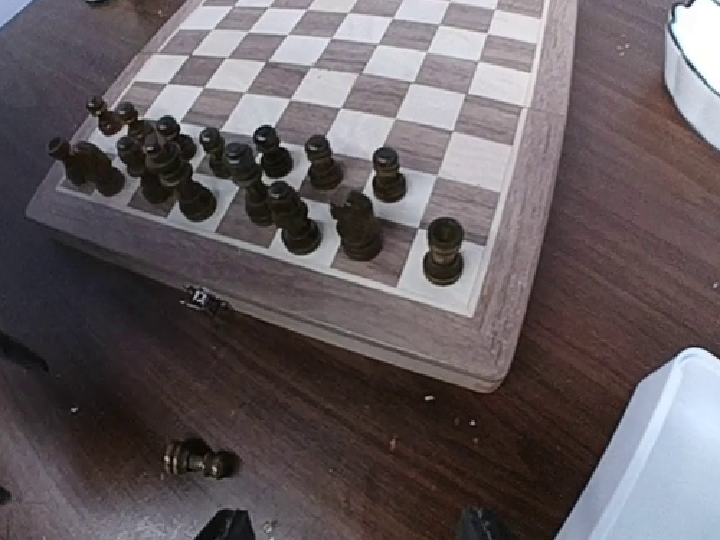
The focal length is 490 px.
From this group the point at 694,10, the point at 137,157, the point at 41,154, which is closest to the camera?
the point at 137,157

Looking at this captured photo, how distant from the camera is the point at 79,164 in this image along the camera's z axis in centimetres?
22.4

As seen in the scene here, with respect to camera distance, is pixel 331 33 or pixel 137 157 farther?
pixel 331 33

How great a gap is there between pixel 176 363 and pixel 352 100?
0.541 ft

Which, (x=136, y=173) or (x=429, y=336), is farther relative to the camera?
(x=136, y=173)

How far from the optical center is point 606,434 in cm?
18.7

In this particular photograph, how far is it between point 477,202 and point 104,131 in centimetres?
22.4

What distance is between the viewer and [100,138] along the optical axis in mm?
270

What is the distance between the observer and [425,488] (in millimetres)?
188

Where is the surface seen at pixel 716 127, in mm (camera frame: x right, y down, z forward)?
(212, -85, 228)

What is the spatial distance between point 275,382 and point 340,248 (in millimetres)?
67

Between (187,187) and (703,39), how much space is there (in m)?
0.35

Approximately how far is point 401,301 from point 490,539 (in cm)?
12.9

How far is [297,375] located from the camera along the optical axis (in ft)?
0.71

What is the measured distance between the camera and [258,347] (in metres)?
0.23

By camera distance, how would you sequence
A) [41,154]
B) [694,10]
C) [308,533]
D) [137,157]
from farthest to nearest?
[41,154] > [694,10] > [137,157] > [308,533]

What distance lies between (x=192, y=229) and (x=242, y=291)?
0.05 meters

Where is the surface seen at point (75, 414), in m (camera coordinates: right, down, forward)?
(-0.149, 0.075, 0.219)

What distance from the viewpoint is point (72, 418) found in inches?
8.57

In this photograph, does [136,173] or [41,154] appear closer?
[136,173]

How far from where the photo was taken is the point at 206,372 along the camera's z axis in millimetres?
222

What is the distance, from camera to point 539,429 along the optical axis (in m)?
0.19

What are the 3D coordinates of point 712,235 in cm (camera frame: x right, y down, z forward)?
(19.4, -1.9, 22.1)
